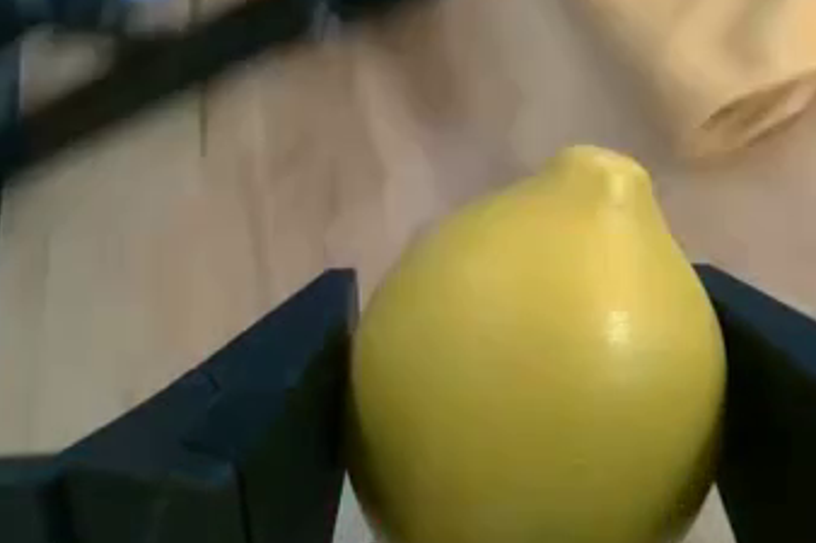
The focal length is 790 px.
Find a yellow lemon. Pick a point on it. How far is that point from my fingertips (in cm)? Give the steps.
Where the fingertips would meet: pixel (528, 303), depth ~ 10.9 cm
Yellow lemon: pixel (539, 343), depth ~ 7.8 cm
Ahead = object depth - fingertip depth = 7.8 - 10.9 = -3.1 cm
Right of the fingertips ~ -0.2 cm
Down from the fingertips ~ -0.1 cm
Distance = sqrt(ahead**2 + right**2 + down**2) = sqrt((-3.1)**2 + (-0.2)**2 + (-0.1)**2) = 3.1 cm
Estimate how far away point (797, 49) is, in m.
0.418
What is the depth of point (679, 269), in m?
0.086
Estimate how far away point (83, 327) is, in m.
0.521
